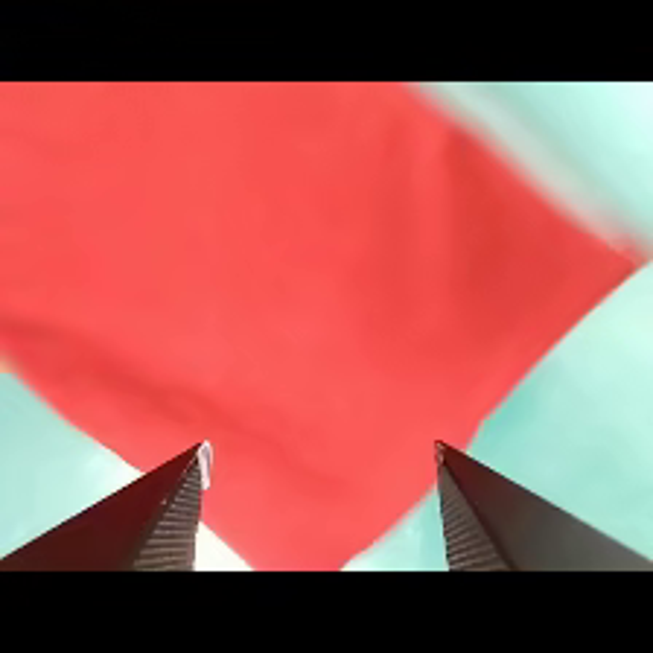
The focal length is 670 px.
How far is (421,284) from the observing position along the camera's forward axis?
0.32m

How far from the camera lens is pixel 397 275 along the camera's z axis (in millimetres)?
325

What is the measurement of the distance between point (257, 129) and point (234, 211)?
0.04 m

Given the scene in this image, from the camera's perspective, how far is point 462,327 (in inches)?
12.69

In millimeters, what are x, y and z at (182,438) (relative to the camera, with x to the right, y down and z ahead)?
(-53, 40, 348)

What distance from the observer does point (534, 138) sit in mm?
314

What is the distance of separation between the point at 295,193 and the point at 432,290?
0.08 m

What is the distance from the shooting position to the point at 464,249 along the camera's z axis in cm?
32.0

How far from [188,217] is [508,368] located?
0.573 feet

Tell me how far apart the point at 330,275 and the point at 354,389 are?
0.06 metres

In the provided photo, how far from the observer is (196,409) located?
1.133 ft

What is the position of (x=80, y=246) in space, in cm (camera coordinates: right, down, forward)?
(-10.5, -6.1, 34.7)

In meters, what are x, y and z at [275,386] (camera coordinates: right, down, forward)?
(-0.004, 0.012, 0.338)

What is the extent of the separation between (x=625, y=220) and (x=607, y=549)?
0.25 m

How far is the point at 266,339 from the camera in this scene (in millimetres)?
337

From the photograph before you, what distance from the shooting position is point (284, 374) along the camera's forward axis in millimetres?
337

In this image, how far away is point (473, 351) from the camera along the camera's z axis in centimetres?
32.2

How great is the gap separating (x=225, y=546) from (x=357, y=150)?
212 mm
